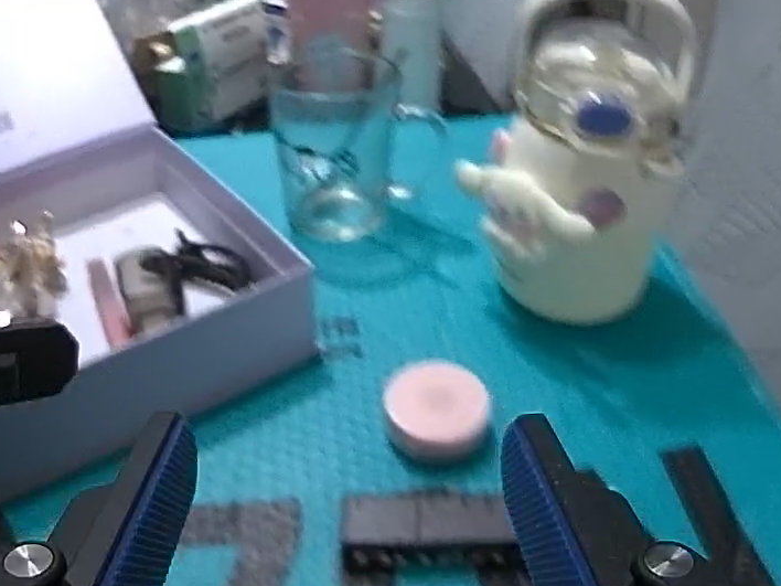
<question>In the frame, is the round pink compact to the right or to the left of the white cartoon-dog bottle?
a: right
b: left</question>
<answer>b</answer>
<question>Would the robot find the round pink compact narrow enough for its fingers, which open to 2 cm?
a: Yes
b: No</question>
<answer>b</answer>
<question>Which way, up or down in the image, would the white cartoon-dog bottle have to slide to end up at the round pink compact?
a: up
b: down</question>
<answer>b</answer>
